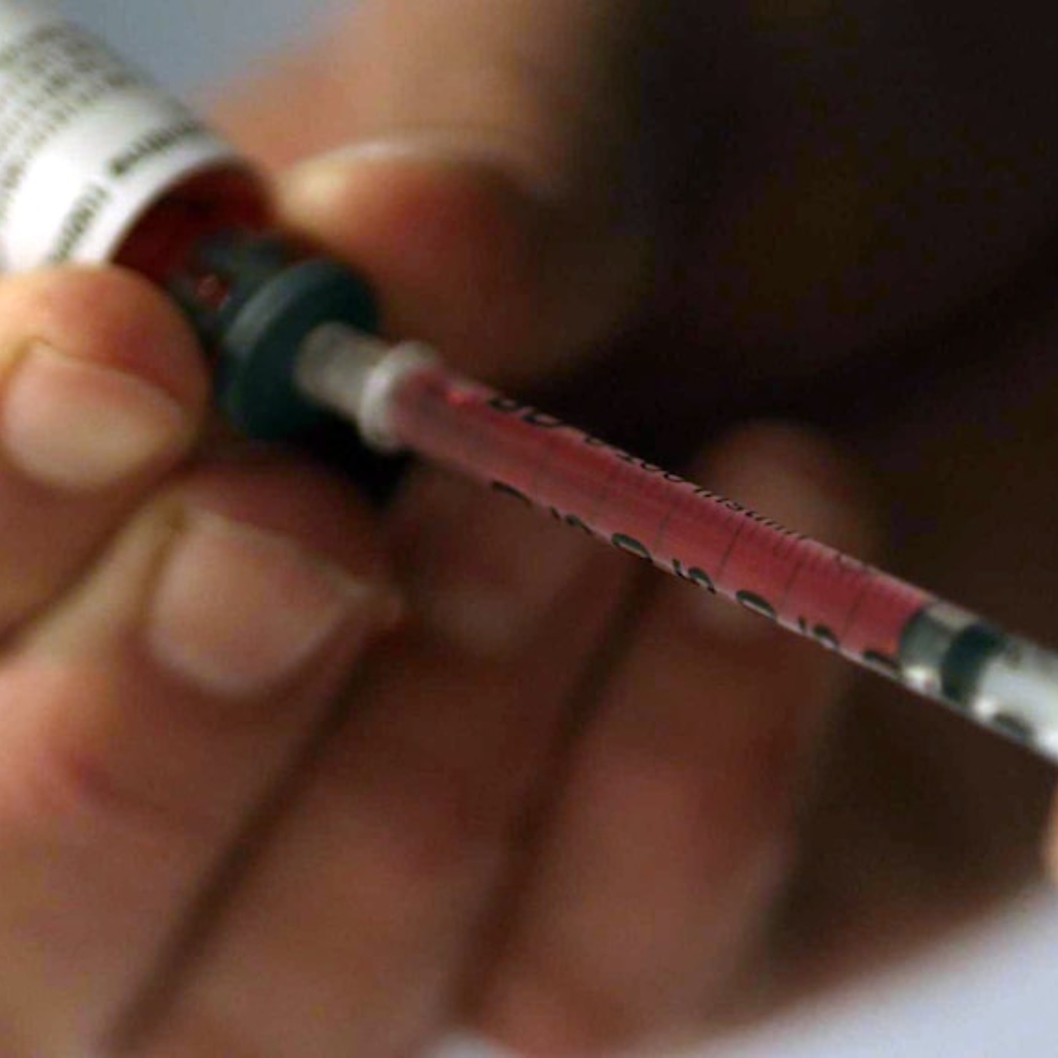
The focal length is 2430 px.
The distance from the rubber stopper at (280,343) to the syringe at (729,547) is 1.5in.
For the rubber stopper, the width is 0.5in.
